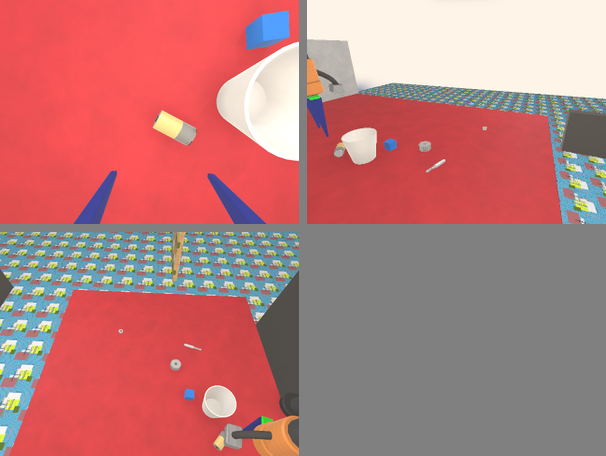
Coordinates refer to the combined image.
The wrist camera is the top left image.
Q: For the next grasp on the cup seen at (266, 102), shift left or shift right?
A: I'd say right.
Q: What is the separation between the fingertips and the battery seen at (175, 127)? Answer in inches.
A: 2.5 inches in a straight line.
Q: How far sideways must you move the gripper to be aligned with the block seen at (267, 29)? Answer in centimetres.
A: Just about 11.7 centimetres to the right.
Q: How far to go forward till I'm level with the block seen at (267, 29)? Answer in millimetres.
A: 53 millimetres along the approach axis.
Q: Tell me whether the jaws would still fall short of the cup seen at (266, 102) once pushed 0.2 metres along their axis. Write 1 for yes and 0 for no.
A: 0
